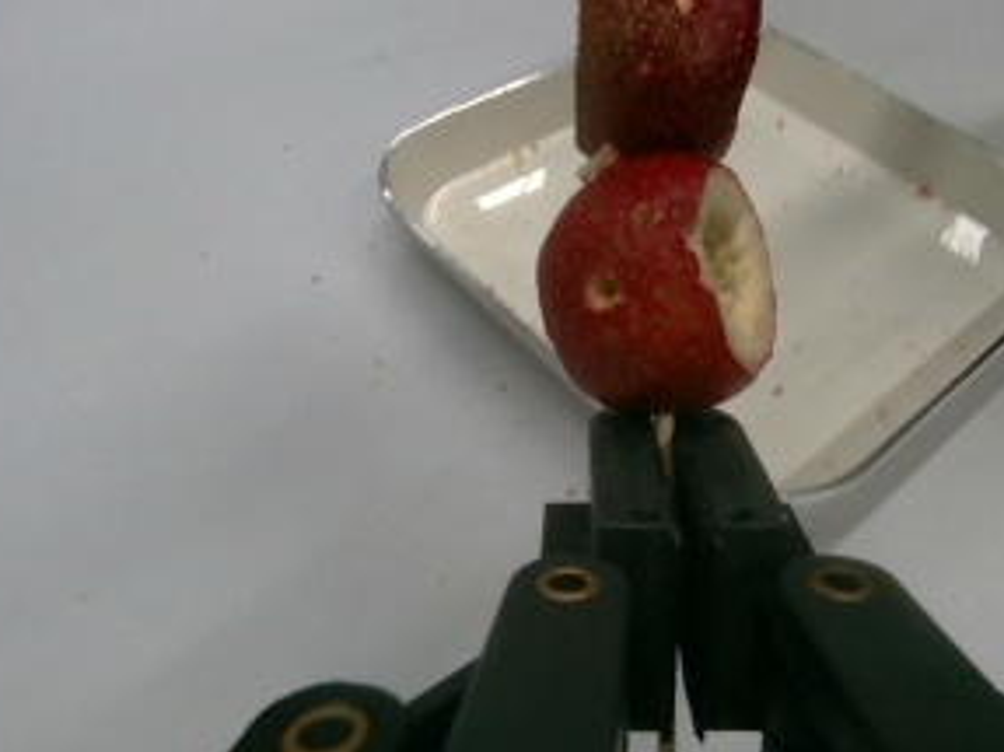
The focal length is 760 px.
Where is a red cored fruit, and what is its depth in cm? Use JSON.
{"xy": [652, 264], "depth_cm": 7.6}
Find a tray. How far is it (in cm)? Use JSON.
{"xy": [925, 239], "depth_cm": 22.0}
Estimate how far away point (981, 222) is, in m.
0.22
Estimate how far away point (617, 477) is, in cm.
8.3
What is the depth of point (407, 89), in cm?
25.4
